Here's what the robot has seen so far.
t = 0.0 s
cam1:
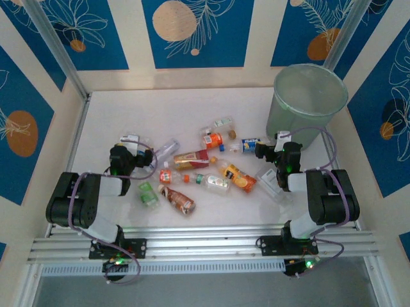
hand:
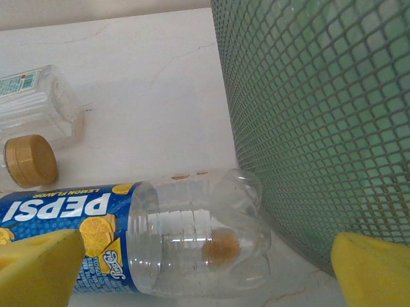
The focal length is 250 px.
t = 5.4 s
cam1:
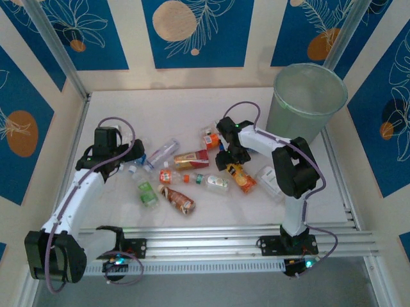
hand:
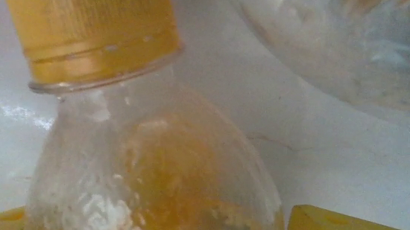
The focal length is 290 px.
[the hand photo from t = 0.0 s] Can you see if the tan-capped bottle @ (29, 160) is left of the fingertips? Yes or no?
Yes.
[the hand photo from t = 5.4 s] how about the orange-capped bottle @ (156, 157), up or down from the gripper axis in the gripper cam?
Up.
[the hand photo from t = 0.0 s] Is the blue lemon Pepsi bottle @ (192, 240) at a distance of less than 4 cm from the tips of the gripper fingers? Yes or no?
Yes.
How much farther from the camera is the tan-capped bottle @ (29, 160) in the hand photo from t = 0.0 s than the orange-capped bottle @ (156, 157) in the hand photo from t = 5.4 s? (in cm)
11.3 cm.
